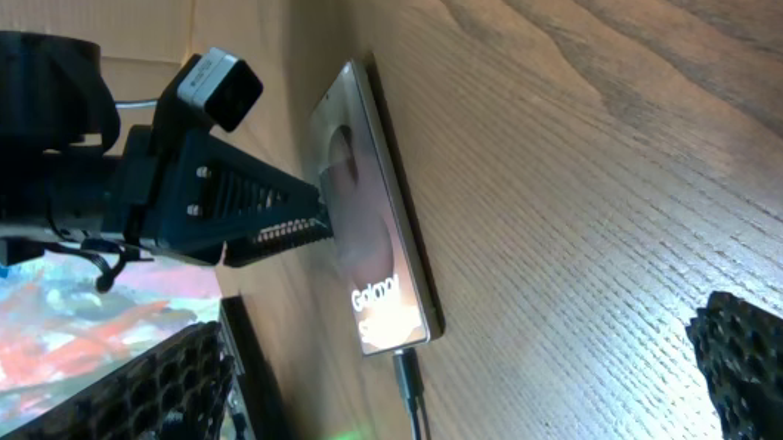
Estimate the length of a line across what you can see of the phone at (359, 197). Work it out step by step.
Real size ≈ 15.9 cm
Edge pixels: (328, 89), (403, 346)
Size in pixels = sqrt((403 - 328)^2 + (346 - 89)^2) = 268 px
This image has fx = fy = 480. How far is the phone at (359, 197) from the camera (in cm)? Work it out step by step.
Distance = focal length * real size / size in pixels = 480 * 15.9 / 268 = 28.5 cm
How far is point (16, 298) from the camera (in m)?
0.793
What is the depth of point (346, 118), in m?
0.282
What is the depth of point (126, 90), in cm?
71.9
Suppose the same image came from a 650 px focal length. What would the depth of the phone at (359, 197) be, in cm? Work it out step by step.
Distance = focal length * real size / size in pixels = 650 * 15.9 / 268 = 38.6 cm
